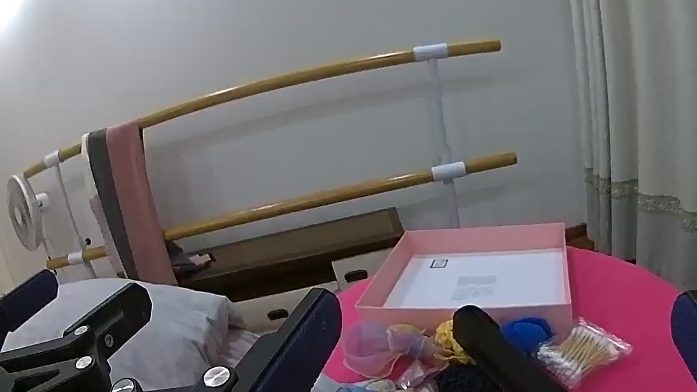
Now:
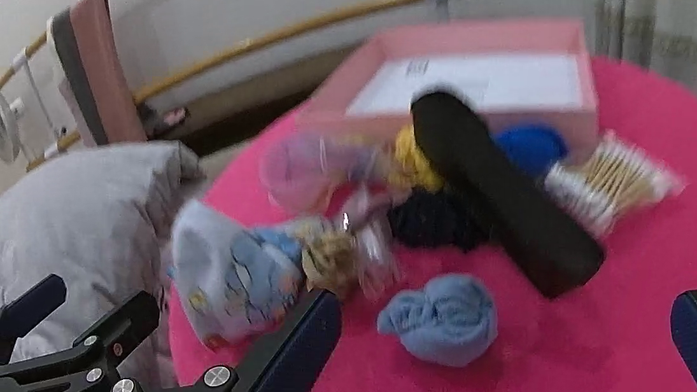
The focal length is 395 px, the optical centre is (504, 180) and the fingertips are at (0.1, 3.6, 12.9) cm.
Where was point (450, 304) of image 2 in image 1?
out of view
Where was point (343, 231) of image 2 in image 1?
[407, 389]
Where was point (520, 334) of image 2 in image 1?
out of view
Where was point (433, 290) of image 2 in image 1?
out of view
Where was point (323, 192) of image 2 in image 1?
[389, 362]
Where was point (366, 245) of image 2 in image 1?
out of view
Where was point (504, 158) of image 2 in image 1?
[509, 343]
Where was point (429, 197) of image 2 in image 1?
[462, 367]
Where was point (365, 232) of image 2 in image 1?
[422, 390]
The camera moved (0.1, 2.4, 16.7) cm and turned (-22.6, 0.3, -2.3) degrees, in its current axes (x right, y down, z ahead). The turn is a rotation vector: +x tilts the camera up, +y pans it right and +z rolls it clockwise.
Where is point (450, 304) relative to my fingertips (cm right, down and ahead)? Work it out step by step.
Same point in image 1: out of view, so can't triangulate
Depth ≈ 19.4 cm
Right of the camera ≈ -2.7 cm
Down from the camera ≈ 6.4 cm
Offset = (right, down, depth) − fingertips = (-2.7, 6.4, 19.4) − (0.1, 3.6, 12.9) = (-2.8, 2.8, 6.5) cm
Between the fingers? no
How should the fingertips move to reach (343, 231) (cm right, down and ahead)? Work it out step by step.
Same point in image 1: (407, 389)
Lens distortion: too large to triangulate
Depth ≈ 23.3 cm
Right of the camera ≈ -10.2 cm
Down from the camera ≈ 3.3 cm
Offset = (right, down, depth) − fingertips = (-10.2, 3.3, 23.3) − (0.1, 3.6, 12.9) = (-10.3, -0.3, 10.4) cm
Between the fingers? no
